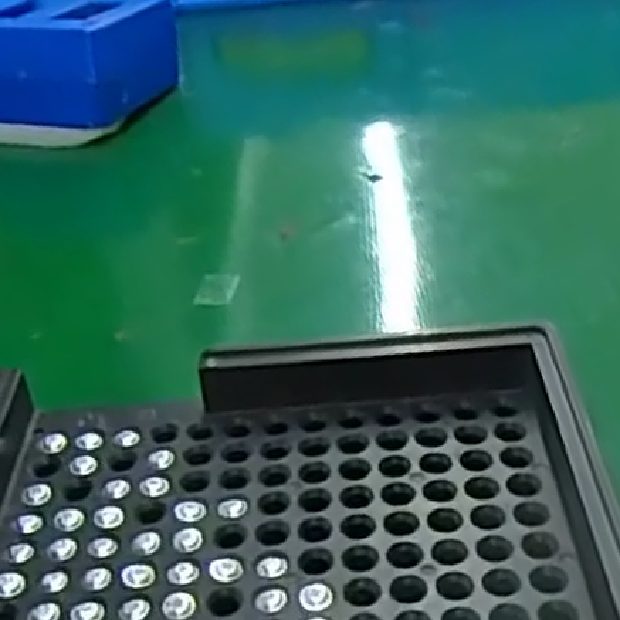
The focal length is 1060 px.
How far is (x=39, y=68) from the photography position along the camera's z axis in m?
0.30

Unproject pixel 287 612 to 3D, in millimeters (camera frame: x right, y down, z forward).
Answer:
(-3, 39, 136)

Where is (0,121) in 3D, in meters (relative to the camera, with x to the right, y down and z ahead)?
(-0.092, -0.056, 0.316)

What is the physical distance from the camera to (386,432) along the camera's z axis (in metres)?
0.16

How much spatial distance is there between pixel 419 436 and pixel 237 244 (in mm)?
498

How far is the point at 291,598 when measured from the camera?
13.8cm

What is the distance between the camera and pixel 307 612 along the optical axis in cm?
13.6

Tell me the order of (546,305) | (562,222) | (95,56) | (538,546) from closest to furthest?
(538,546), (546,305), (562,222), (95,56)

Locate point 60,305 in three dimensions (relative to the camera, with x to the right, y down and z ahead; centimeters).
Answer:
(-15.7, -0.3, 66.7)

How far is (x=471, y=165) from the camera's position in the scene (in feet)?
0.91

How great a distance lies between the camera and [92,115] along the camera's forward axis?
0.30 m

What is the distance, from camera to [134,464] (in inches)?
6.44

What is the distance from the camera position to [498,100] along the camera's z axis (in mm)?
428

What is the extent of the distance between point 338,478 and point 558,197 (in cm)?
13.1

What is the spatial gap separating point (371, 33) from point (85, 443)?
292mm

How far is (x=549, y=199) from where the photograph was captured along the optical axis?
0.857 ft

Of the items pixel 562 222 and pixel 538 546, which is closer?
pixel 538 546

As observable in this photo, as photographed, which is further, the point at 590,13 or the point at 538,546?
the point at 590,13

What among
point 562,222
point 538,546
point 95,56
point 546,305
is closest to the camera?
point 538,546

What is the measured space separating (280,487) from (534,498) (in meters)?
0.04

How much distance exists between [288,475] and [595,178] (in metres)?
0.15

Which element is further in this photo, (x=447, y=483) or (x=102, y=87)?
(x=102, y=87)

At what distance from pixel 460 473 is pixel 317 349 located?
0.03 meters
